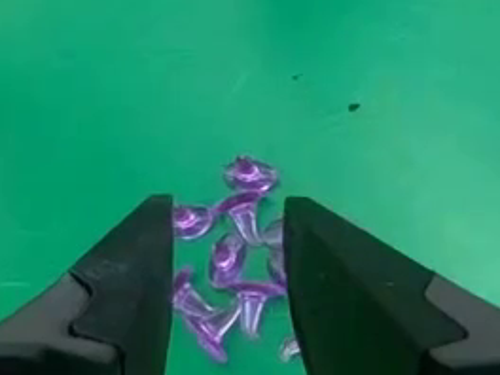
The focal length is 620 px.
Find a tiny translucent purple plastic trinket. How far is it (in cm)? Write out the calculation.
Position in the image: (249, 173)
Edges: (225, 167), (275, 184)
Span in the image = √((275 - 225)² + (184 - 167)²) = 53 px
True span ≈ 2.4 cm
Distance = focal length · true span / span in the image = 620 · 2.4 / 53 = 28.1 cm
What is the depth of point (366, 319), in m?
0.07
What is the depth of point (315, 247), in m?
0.09
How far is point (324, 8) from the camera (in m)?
0.30
